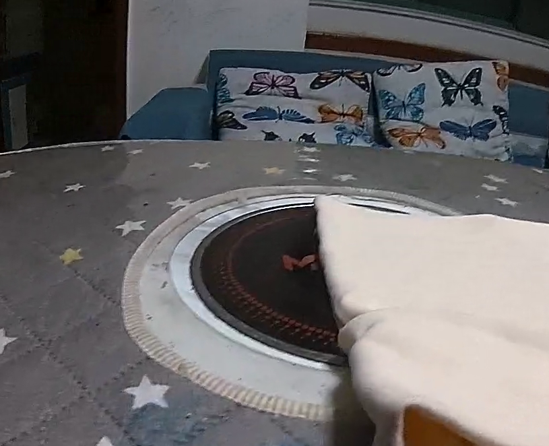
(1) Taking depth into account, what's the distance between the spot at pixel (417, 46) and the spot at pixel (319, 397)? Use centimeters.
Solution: Around 250.8 centimeters
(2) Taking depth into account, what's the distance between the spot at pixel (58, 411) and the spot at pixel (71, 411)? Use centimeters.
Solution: Around 0.6 centimeters
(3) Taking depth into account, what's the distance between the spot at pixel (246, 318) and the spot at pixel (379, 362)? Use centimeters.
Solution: Around 10.3 centimeters
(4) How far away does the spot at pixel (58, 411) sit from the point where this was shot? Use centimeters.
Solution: Around 20.5 centimeters
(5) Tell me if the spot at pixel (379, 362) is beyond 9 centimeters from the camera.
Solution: Yes
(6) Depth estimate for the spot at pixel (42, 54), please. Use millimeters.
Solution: Around 3506 millimeters
